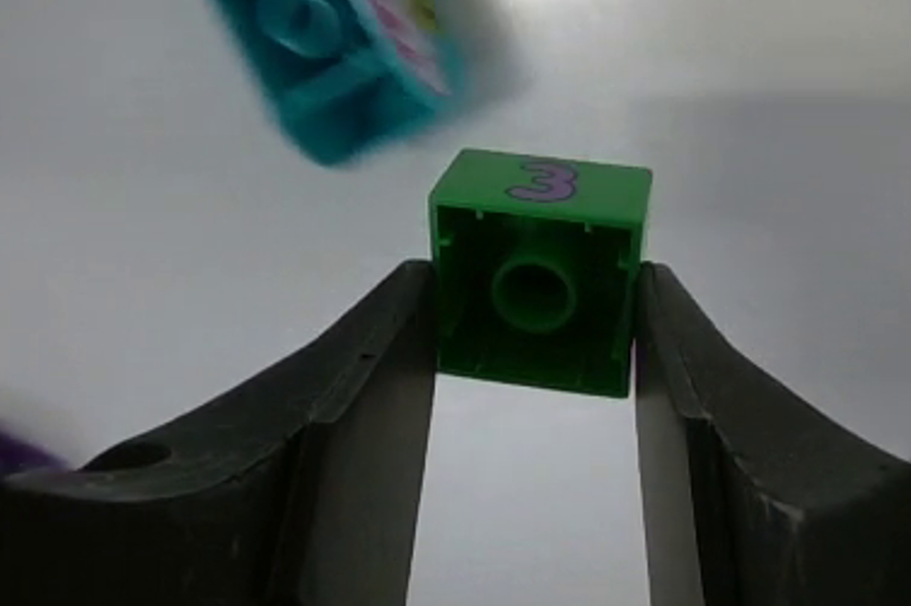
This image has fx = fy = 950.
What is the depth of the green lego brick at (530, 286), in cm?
15.2
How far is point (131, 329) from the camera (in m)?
0.266
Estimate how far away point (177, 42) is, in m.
0.243
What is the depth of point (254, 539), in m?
0.062
